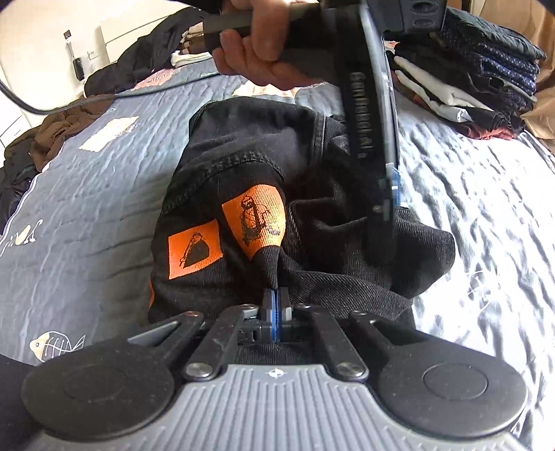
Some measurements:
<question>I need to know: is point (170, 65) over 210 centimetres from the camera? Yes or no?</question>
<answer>no</answer>
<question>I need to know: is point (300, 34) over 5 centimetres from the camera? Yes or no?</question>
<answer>yes</answer>
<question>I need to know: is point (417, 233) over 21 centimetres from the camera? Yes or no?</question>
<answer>no</answer>
